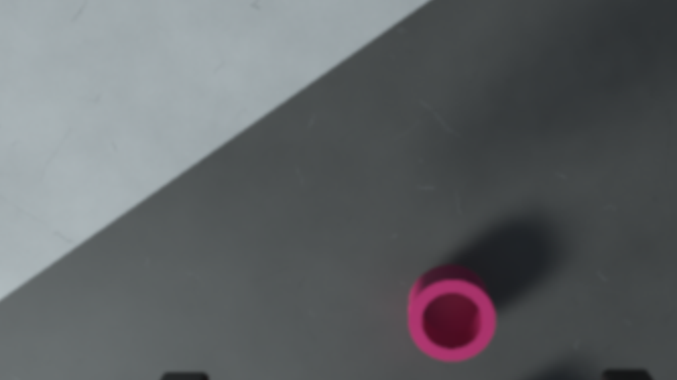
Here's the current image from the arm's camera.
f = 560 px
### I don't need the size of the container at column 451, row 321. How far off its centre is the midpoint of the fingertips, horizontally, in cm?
1.7

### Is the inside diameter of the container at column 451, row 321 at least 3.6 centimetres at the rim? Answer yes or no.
No.

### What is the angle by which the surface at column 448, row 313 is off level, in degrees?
0

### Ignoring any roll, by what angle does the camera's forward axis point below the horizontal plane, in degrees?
77

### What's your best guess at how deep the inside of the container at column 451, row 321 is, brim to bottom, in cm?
1.4

